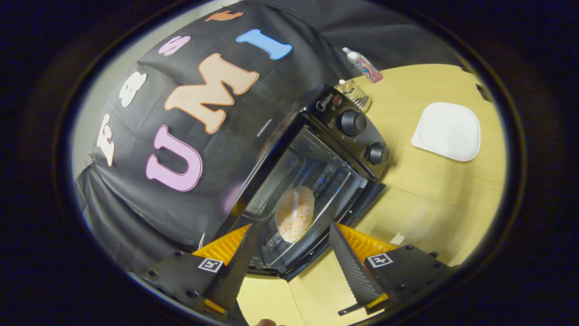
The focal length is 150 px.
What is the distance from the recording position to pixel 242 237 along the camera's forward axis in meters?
0.11

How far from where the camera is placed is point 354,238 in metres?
0.10

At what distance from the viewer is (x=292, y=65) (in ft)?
1.78

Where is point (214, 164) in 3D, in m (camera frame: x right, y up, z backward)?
(-0.337, 0.021, -0.577)

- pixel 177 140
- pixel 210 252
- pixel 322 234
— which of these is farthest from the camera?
pixel 177 140

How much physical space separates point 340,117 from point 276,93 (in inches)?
21.11

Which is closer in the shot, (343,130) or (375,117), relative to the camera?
(343,130)

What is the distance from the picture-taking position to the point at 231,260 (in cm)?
7.3

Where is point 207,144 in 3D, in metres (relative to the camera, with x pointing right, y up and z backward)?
(-0.355, 0.116, -0.541)

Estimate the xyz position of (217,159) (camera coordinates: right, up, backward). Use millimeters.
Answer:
(-322, 48, -575)

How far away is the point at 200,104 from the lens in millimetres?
469

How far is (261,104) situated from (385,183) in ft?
1.87

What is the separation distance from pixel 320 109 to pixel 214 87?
0.58 metres

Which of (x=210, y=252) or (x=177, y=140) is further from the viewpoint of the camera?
(x=177, y=140)

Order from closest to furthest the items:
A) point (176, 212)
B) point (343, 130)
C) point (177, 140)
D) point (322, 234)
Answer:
point (343, 130)
point (322, 234)
point (177, 140)
point (176, 212)

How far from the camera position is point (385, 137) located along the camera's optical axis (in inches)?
10.68

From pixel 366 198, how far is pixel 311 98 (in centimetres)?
17.9

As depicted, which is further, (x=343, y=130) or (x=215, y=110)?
(x=215, y=110)

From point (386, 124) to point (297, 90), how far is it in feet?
1.56

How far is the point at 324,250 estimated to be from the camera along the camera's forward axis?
7.80 inches

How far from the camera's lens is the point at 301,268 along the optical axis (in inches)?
7.84

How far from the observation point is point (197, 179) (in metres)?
0.57

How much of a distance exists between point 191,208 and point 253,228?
668 mm
